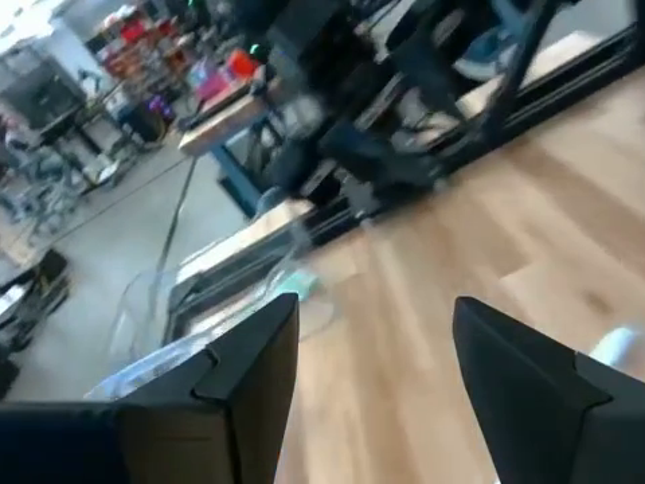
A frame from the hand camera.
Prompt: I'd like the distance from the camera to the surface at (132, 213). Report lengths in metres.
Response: Looks like 4.35 metres.

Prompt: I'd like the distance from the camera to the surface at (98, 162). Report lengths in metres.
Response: Looks like 5.37 metres.

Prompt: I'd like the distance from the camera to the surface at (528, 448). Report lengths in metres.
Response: Looks like 0.07 metres.

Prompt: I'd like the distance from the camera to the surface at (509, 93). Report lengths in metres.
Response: Looks like 0.51 metres.

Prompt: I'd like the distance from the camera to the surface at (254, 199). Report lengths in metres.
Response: Looks like 1.74 metres.

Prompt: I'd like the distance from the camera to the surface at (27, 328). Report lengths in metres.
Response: Looks like 3.50 metres.

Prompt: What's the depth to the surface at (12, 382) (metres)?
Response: The camera is 3.02 metres from the surface at (12, 382).

